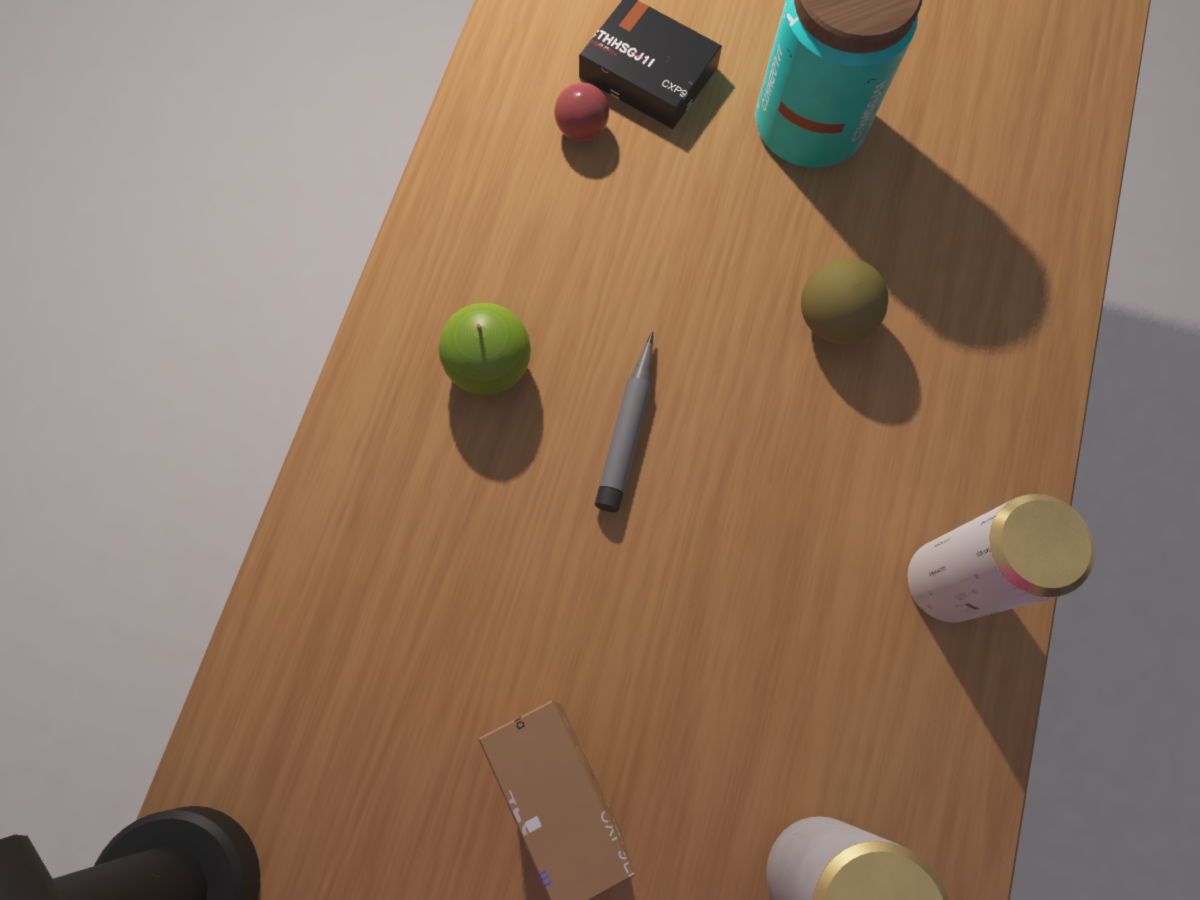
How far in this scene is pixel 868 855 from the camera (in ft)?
1.415

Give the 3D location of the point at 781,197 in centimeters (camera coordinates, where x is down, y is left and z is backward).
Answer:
(-18.4, -13.2, -66.8)

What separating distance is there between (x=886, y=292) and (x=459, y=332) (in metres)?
0.278

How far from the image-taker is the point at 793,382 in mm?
628

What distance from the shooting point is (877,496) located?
1.988 feet

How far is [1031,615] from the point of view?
1.921 ft

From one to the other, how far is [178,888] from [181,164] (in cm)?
128.7

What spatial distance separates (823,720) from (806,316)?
10.22 inches

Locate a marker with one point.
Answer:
(625, 433)

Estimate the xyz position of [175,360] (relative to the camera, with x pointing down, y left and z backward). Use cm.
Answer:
(-13.4, 63.4, -137.2)

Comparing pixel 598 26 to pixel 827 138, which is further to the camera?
pixel 598 26

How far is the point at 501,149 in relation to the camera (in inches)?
26.61

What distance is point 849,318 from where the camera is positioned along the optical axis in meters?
0.590

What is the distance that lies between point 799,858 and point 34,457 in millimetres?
1269

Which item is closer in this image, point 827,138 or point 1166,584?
point 827,138

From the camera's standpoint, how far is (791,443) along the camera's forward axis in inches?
24.23

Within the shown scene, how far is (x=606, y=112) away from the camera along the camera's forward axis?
654mm

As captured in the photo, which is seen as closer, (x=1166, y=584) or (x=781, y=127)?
(x=781, y=127)
